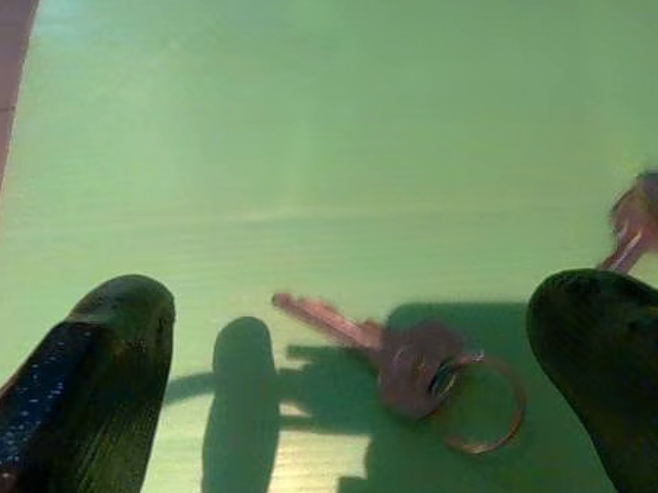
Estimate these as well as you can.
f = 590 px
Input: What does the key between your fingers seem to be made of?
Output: Metal
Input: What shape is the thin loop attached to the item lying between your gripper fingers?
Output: It is a round ring.
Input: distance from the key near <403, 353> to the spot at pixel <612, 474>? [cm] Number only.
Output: 6.1
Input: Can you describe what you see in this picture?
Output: A key on a ring lies on a greenish surface between my two dark gripper fingers, with shadows falling across it and part of another key at the right edge.
